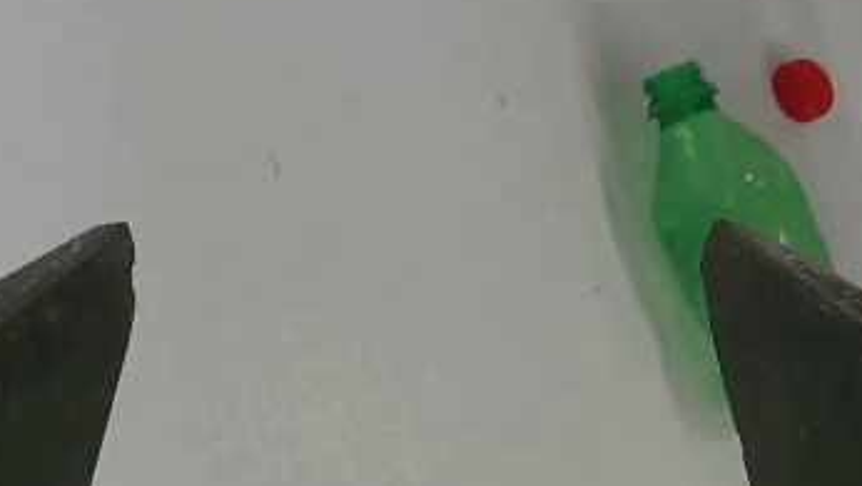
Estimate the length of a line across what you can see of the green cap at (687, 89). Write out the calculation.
Physical size ≈ 2.7 cm
Edges: (651, 104), (709, 81)
Size in the image = sqrt((709 - 651)^2 + (104 - 81)^2) = 62 px
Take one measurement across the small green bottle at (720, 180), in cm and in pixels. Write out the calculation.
Physical size ≈ 5.6 cm
Edges: (654, 213), (777, 152)
Size in the image = sqrt((777 - 654)^2 + (213 - 152)^2) = 137 px
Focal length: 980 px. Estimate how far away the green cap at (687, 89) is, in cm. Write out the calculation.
Depth = focal length * physical size / size in the image = 980 * 2.7 / 62 = 42.7 cm
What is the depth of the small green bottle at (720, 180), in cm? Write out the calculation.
Depth = focal length * physical size / size in the image = 980 * 5.6 / 137 = 40.1 cm
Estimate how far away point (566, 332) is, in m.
0.388
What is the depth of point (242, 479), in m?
0.313
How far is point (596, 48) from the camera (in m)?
0.438
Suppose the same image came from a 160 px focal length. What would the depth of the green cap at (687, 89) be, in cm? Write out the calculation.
Depth = focal length * physical size / size in the image = 160 * 2.7 / 62 = 7.0 cm
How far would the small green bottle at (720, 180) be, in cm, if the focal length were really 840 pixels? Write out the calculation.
Depth = focal length * physical size / size in the image = 840 * 5.6 / 137 = 34.3 cm
